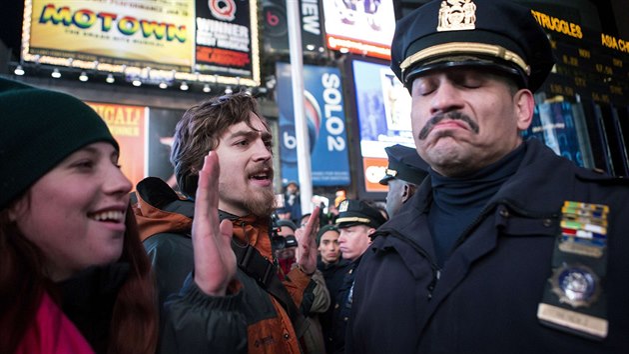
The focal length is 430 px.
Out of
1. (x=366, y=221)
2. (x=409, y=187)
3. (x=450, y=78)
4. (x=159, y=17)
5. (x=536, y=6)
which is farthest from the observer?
(x=159, y=17)

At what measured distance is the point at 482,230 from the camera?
1.62 m

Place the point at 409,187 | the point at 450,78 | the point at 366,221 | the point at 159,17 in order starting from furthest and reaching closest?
the point at 159,17
the point at 366,221
the point at 409,187
the point at 450,78

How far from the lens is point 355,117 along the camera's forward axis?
15070mm

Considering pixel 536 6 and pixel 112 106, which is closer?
pixel 536 6

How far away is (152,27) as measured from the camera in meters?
15.7

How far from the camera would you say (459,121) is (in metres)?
1.75

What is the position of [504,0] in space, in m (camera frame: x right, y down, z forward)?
(0.85, -0.79, 1.94)

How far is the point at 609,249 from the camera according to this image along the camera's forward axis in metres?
1.44

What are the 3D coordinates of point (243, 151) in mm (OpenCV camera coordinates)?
(-385, -137, 2324)

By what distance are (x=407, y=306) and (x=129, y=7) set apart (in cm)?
1679

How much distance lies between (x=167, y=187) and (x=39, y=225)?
0.95 m

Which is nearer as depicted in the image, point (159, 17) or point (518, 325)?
point (518, 325)

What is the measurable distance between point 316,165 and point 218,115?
15.8 meters

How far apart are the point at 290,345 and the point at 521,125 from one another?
142cm

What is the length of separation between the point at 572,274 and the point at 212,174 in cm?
131

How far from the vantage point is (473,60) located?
69.7 inches

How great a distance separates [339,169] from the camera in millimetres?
18438

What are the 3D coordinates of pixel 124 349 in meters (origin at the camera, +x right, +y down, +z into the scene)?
(-0.66, 0.60, 1.50)

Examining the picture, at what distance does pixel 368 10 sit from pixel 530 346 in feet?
60.0

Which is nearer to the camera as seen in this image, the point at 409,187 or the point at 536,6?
the point at 409,187

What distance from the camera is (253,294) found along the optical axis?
1.96 m

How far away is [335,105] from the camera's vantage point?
62.3 feet
